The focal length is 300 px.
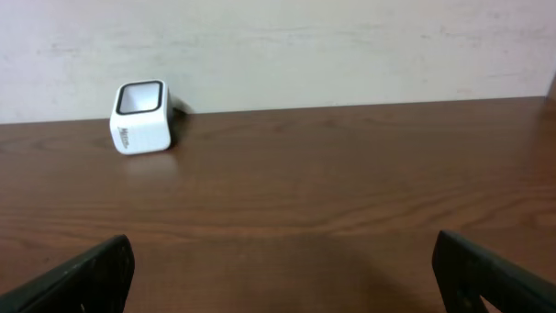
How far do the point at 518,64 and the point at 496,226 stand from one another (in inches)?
16.78

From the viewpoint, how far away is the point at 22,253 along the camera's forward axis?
0.32m

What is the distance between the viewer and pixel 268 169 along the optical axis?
42.5cm

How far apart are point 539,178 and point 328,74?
0.36 meters

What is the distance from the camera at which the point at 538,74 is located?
1.874ft

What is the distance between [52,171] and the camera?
45.9 centimetres

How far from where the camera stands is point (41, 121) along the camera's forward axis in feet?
2.04

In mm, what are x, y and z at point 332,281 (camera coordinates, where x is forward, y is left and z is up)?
(266, -49, -111)

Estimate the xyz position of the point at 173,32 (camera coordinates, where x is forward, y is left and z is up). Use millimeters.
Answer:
(528, 186, 222)

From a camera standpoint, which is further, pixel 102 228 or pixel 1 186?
pixel 1 186

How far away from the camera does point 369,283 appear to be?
0.26 meters

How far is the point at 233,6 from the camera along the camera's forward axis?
507mm

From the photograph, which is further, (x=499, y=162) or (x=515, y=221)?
(x=499, y=162)

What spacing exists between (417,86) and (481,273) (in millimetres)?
580

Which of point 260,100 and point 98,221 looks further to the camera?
point 260,100

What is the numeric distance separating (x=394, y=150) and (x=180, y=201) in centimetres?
31.3

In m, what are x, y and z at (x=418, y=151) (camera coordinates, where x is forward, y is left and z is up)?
(0.440, -0.209, 0.007)

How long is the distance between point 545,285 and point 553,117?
62.0 centimetres

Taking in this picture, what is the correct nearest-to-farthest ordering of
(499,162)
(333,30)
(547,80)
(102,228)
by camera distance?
1. (102,228)
2. (499,162)
3. (333,30)
4. (547,80)

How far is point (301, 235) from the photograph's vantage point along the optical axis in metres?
0.32

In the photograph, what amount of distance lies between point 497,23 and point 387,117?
0.843ft

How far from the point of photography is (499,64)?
1.843ft

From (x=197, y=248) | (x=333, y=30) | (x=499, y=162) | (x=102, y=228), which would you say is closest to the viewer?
(x=197, y=248)
